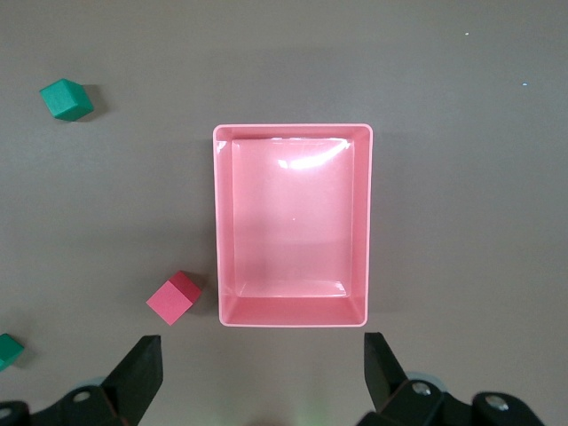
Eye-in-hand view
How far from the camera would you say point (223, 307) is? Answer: It's 56.3 centimetres away.
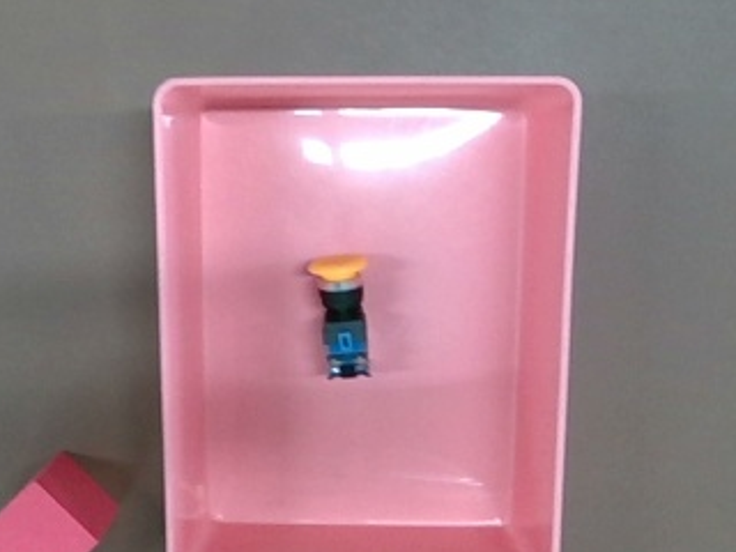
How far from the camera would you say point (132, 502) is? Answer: It's 63.7 centimetres away.
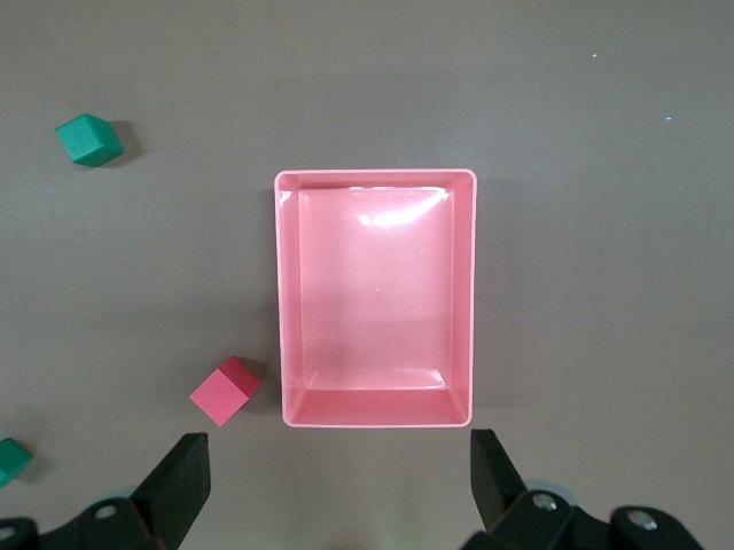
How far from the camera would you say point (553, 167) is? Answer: It's 61.0 centimetres away.
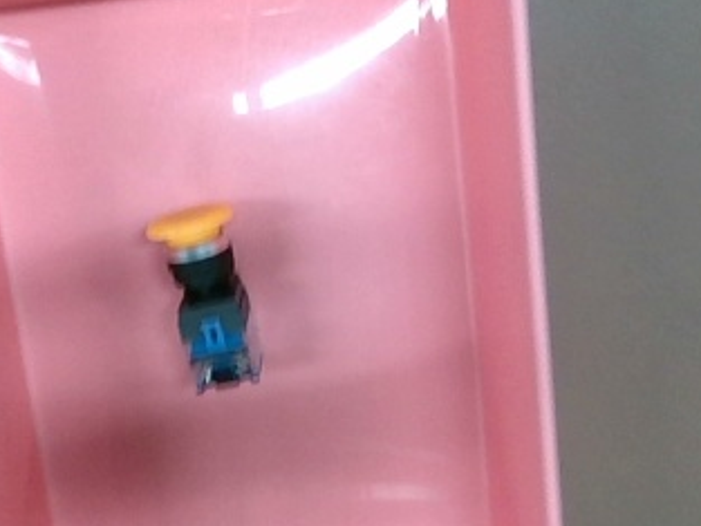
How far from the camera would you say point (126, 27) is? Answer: It's 38.6 centimetres away.
